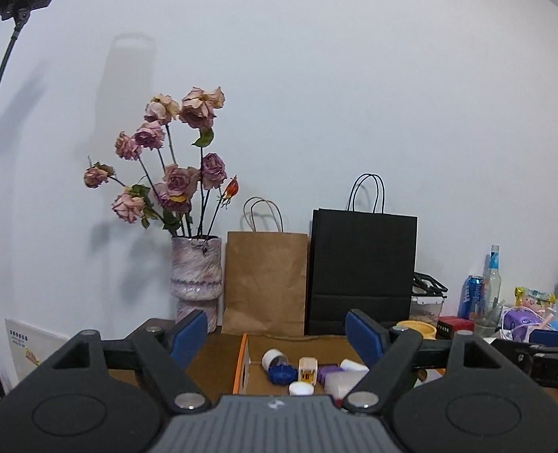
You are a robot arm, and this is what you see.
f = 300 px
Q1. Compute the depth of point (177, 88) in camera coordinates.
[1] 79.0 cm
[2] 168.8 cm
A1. 1

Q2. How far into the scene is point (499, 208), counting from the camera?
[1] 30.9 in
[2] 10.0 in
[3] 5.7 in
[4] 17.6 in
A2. 1

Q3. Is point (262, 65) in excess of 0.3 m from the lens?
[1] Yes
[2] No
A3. 1

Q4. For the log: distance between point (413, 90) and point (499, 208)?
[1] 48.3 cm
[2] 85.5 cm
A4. 1

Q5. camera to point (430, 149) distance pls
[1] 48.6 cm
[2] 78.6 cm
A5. 2

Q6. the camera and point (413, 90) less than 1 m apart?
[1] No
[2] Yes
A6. 2

